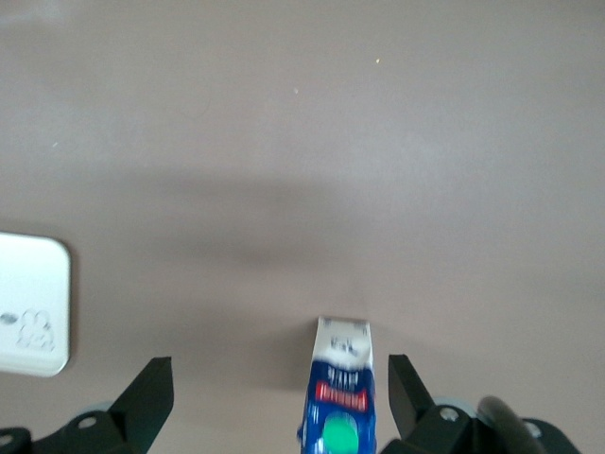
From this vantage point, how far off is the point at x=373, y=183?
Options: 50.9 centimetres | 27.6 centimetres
50.9 centimetres
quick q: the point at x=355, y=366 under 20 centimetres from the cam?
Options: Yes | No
No
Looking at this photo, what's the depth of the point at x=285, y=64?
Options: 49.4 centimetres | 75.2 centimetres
49.4 centimetres
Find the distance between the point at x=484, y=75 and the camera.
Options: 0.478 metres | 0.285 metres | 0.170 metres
0.478 metres
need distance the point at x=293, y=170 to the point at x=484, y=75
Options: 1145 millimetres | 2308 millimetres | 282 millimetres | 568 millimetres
282 millimetres
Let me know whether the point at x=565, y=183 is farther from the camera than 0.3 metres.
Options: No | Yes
Yes
